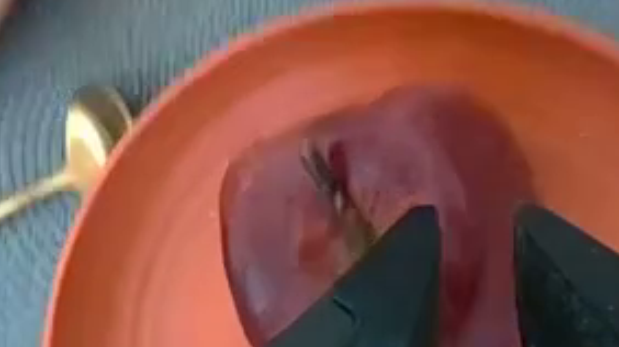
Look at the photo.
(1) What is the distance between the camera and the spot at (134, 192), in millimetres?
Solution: 200 millimetres.
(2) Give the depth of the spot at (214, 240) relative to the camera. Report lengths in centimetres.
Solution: 20.9 centimetres.
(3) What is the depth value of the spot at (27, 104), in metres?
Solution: 0.241 metres.
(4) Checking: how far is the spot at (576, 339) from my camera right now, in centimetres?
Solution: 7.7 centimetres.
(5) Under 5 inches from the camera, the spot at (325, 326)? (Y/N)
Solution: Y.
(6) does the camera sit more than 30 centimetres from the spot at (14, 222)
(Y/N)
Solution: N.
